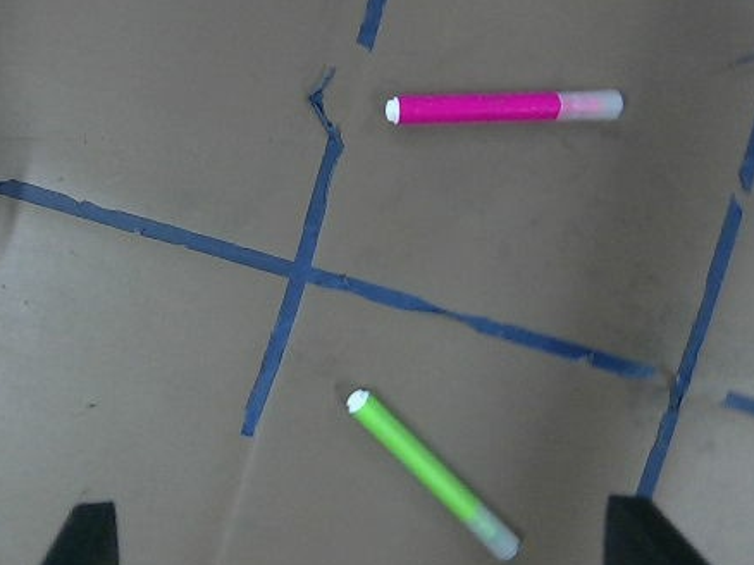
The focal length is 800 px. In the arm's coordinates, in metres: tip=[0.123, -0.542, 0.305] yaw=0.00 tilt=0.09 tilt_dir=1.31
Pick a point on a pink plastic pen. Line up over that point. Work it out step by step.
Pink plastic pen: at (601, 104)
Where the gripper would land: (308, 325)
Offset right in the picture ≈ 0.170 m
Offset up in the picture ≈ 0.125 m
Picture right, in the arm's axes = (cos(yaw), sin(yaw)) = (cos(0.00), sin(0.00)) = (1.000, 0.000)
Picture up, in the arm's axes = (-sin(yaw), cos(yaw)) = (0.000, 1.000)
Move = offset right × picture right + offset up × picture up = 0.170 × (1.000, 0.000) + 0.125 × (0.000, 1.000) = (0.170, 0.125) m
New position = tip + move = (0.123, -0.542) + (0.170, 0.125) = (0.293, -0.417) m
Length of the move = √(0.170² + 0.125²) = 0.211 m
Already lined up (within 0.02 m)? 0.211 ≥ 0.02, so no
